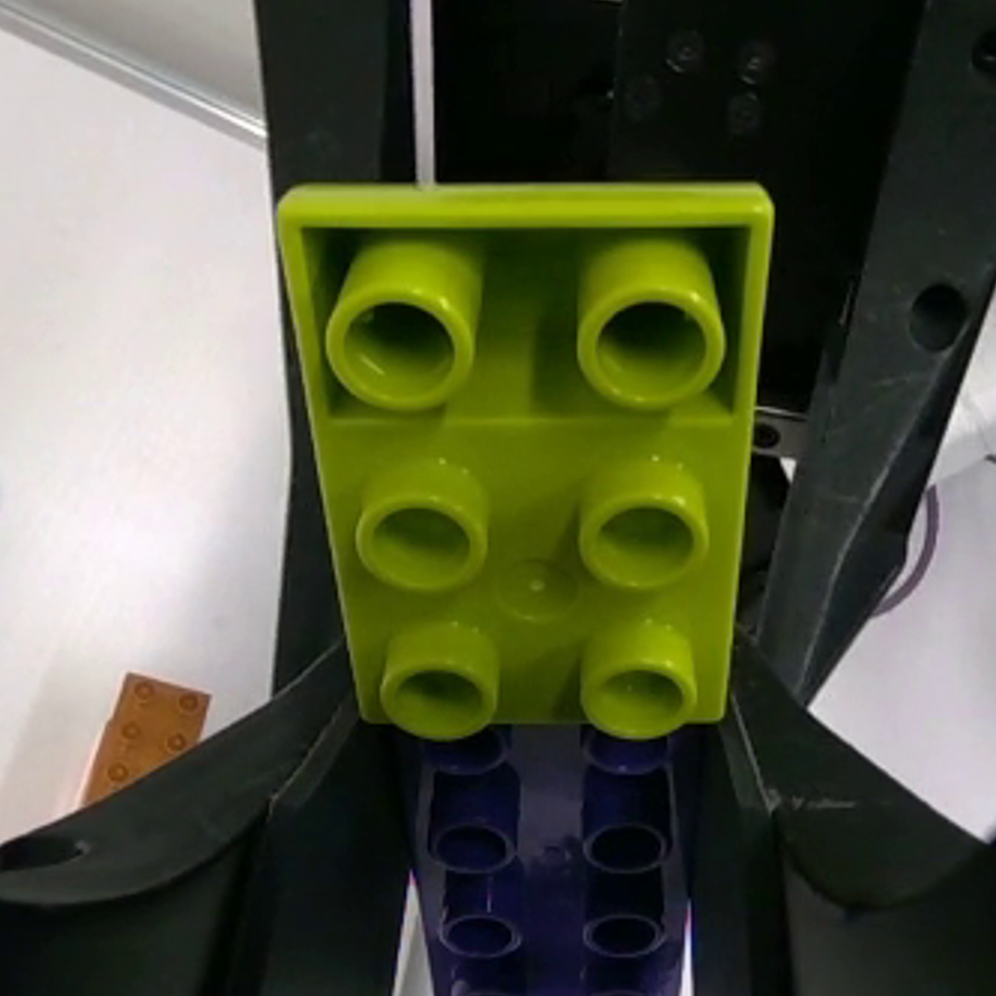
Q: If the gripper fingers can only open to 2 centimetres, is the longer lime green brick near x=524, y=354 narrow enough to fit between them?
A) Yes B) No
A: B
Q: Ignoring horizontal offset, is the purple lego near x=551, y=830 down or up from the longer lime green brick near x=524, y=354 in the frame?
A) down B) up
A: A
